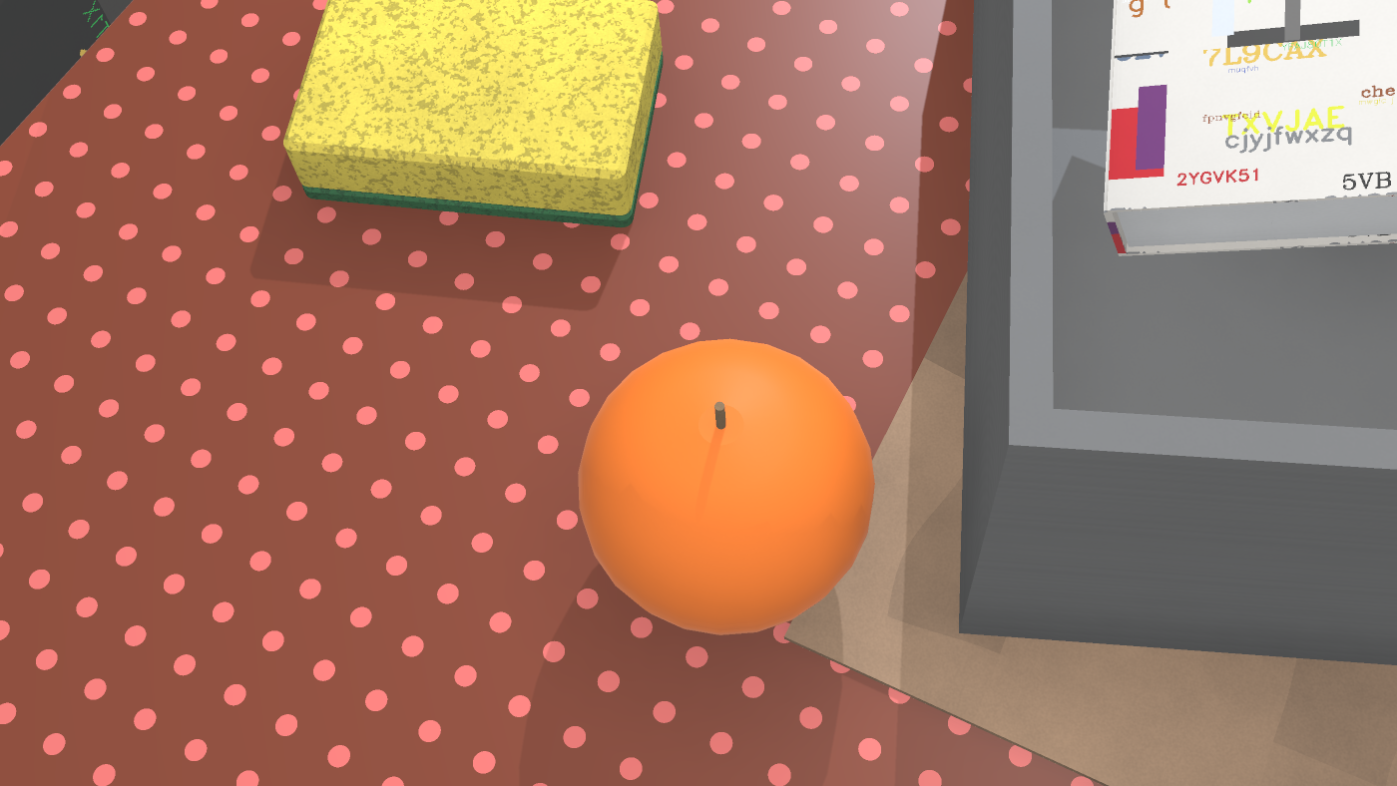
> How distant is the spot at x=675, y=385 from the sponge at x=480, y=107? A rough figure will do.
About 0.15 metres.
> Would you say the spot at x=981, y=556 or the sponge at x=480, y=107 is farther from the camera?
The sponge at x=480, y=107.
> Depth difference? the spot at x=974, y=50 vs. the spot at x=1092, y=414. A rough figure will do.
About 0.19 metres.
